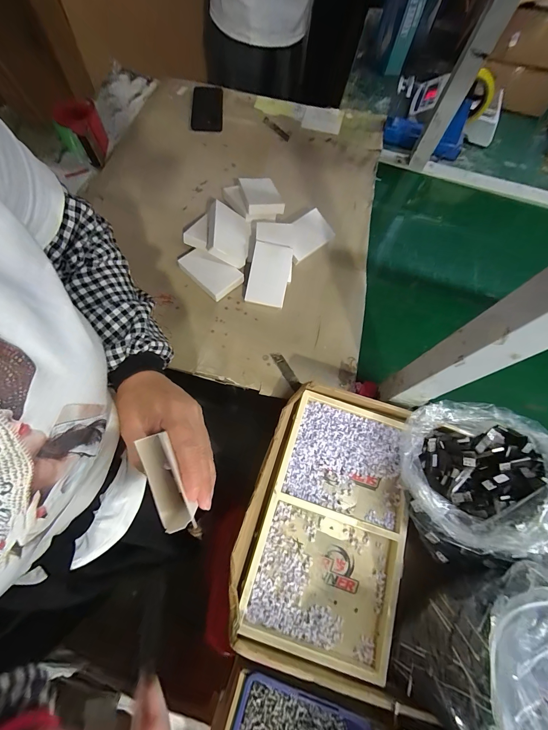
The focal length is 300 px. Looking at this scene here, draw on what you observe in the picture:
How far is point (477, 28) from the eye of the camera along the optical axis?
0.498m

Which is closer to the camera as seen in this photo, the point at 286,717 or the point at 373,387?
the point at 286,717

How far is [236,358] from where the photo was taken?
0.525m

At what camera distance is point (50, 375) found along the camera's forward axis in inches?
7.85

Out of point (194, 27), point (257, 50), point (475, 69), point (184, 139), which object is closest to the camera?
point (475, 69)

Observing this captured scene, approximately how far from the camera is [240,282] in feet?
1.889

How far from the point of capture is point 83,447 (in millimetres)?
238

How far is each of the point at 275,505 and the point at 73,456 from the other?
0.278m

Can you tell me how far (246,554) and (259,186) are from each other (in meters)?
0.667

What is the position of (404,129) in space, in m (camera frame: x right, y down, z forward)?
(0.343, -0.619, 0.780)

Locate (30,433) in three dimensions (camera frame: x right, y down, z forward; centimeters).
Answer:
(-15.6, 4.4, 19.1)

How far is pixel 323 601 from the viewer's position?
39.7cm

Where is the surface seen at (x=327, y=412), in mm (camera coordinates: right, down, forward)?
(86, 77, 475)

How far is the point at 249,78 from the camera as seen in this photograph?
3.031 ft

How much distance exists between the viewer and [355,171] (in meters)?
0.706

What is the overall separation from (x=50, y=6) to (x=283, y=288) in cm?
157.4

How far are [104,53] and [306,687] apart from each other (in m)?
1.946

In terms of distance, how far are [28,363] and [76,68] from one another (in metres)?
1.782

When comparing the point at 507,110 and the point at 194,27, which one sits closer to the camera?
the point at 507,110

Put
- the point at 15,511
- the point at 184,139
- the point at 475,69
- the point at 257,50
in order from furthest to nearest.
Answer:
1. the point at 257,50
2. the point at 184,139
3. the point at 475,69
4. the point at 15,511

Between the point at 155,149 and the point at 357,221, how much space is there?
52.3cm

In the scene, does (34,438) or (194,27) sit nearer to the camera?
(34,438)

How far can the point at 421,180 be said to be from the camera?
2.676ft
